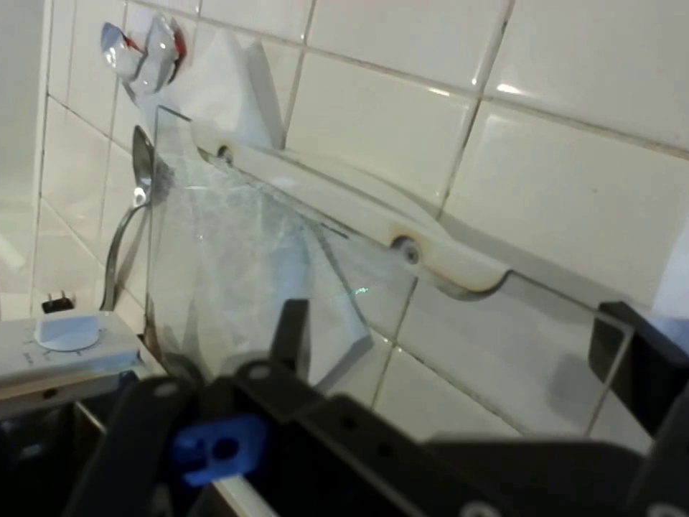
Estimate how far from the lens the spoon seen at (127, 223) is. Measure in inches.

16.4 inches

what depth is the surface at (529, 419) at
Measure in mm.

203 millimetres

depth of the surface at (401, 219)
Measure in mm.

194 millimetres

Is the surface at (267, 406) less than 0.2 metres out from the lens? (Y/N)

Y

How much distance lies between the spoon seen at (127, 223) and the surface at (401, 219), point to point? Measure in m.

0.293 metres

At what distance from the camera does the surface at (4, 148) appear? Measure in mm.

896 millimetres

